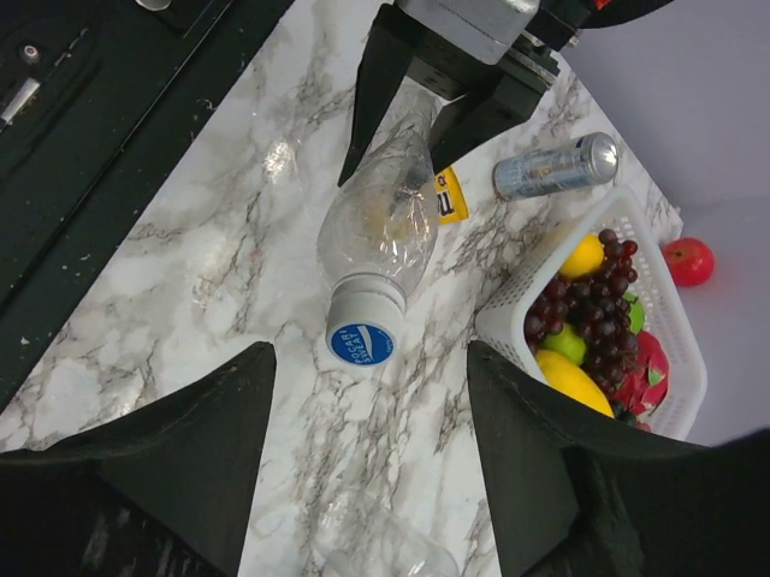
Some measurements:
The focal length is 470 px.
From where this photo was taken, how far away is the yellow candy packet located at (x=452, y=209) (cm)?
Somewhere near 52.4 centimeters.

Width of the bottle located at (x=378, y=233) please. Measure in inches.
My estimate is 2.0 inches.

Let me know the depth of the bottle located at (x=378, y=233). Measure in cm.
The depth is 20.3 centimeters.

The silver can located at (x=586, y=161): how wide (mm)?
The silver can located at (x=586, y=161): about 44 millimeters.

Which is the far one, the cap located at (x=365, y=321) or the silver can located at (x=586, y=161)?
The silver can is more distant.

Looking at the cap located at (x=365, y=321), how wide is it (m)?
About 0.029 meters across.

